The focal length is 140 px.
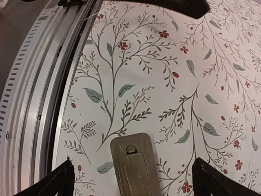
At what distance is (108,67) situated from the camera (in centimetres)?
20.5

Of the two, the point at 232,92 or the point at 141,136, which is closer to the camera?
the point at 141,136

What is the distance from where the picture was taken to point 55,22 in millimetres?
239

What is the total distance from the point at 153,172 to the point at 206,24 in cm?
29.2

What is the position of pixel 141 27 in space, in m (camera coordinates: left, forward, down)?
(-0.019, 0.230, -0.126)

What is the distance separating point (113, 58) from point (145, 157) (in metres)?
0.15

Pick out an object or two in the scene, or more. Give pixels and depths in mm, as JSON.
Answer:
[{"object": "aluminium rail", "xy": [37, 102], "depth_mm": 188}]

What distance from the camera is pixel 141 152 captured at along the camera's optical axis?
0.15 m

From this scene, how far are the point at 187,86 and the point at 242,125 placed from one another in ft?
0.39

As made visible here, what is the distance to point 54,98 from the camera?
192 millimetres

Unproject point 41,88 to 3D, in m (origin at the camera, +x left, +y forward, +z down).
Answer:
(0.147, 0.195, -0.013)

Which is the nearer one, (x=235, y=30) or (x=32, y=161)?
(x=32, y=161)

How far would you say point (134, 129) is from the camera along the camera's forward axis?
17.7 centimetres

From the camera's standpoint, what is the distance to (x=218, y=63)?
208mm

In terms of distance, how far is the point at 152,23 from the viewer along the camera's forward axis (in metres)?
0.23

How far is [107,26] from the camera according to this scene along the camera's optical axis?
23.2 centimetres

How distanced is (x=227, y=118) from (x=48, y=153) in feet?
0.90

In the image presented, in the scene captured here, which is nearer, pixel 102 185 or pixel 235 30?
pixel 102 185
